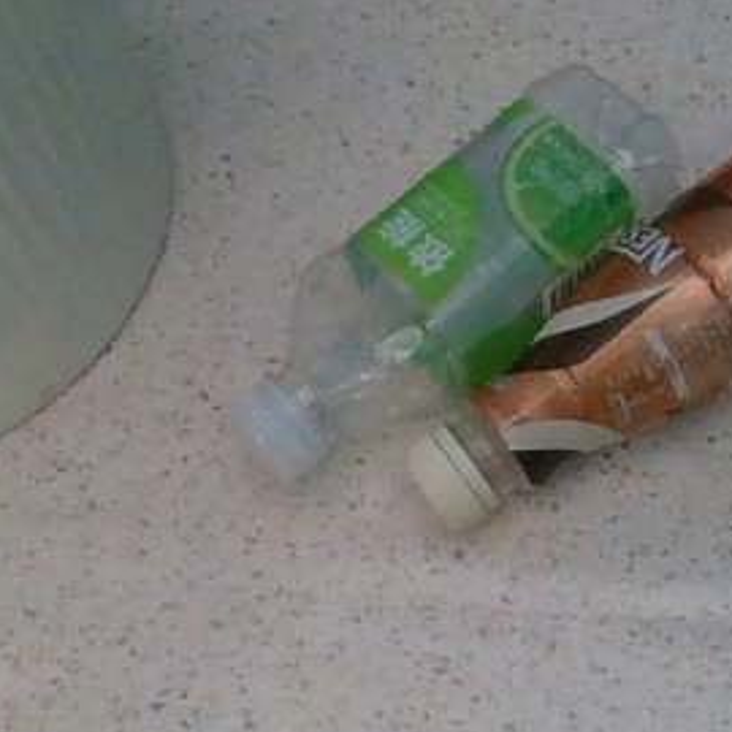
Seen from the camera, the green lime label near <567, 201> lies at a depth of 32.0 centimeters.
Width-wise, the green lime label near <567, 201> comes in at 3.9 centimeters.
